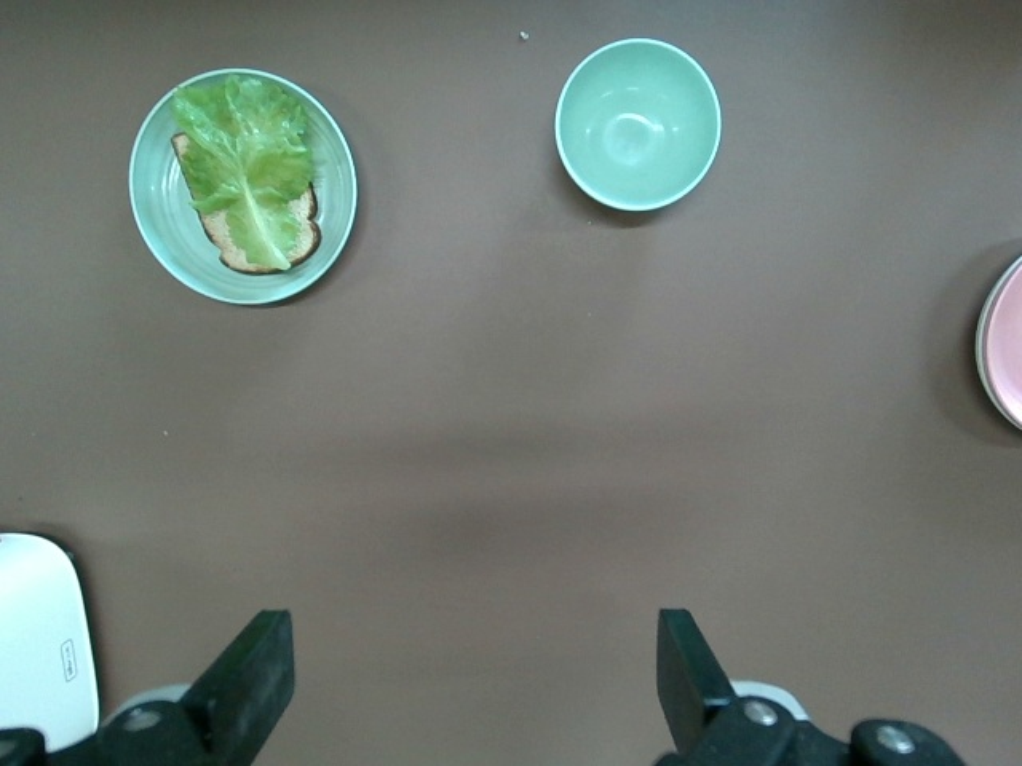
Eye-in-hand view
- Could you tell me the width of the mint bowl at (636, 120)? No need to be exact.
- ~14 cm
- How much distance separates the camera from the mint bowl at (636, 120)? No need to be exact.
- ~54 cm
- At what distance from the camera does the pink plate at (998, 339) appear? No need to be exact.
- ~55 cm
